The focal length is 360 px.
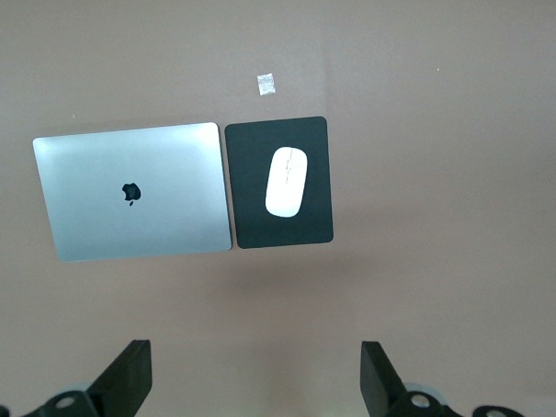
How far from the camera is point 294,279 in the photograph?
24.29 inches

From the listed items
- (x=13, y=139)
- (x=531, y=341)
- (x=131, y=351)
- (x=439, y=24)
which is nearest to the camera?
(x=131, y=351)

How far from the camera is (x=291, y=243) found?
23.80 inches

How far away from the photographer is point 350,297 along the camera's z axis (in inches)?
24.41

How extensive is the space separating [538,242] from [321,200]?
37.4 centimetres

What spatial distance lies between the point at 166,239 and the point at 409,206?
1.347 ft

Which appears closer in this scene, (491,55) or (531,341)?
(491,55)

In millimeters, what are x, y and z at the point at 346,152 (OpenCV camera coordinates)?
(109, -90, 573)

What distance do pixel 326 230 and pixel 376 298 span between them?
154 millimetres

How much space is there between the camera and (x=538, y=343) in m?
0.628

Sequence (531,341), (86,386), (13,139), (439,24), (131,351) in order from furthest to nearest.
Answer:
(86,386)
(531,341)
(13,139)
(439,24)
(131,351)

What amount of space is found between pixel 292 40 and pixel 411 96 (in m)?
0.202

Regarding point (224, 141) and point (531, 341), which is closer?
point (224, 141)

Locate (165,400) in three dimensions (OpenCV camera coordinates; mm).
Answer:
(-215, 368, 672)

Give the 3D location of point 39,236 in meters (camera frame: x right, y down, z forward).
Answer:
(-0.414, 0.049, 0.615)

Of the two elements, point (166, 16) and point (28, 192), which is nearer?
point (166, 16)

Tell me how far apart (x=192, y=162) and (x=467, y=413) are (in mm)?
683

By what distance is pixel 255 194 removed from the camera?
0.590 m

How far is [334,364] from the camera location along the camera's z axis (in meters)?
0.646

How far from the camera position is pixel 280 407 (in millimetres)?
667

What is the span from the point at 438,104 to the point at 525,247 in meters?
0.287

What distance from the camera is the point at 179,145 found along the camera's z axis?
0.573 meters

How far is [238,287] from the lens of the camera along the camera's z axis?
0.623 meters
